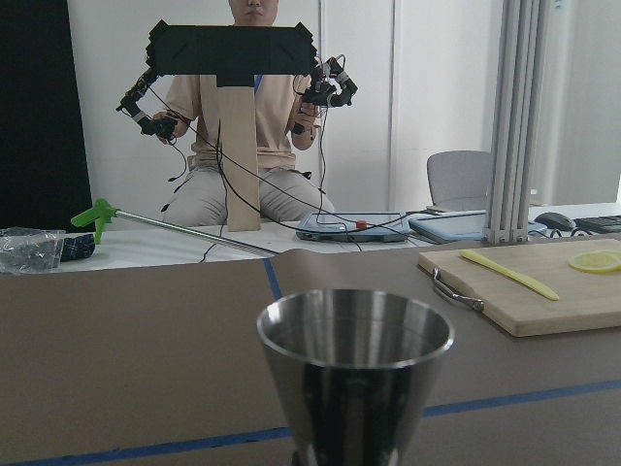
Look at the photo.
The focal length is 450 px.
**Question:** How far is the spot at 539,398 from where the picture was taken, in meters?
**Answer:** 0.343 meters

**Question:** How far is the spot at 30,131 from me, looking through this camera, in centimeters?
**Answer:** 217.3 centimeters

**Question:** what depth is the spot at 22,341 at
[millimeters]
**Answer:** 447 millimeters

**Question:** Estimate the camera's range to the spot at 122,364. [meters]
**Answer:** 0.403 meters

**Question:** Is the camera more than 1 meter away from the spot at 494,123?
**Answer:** nope

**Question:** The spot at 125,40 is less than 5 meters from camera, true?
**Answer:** yep

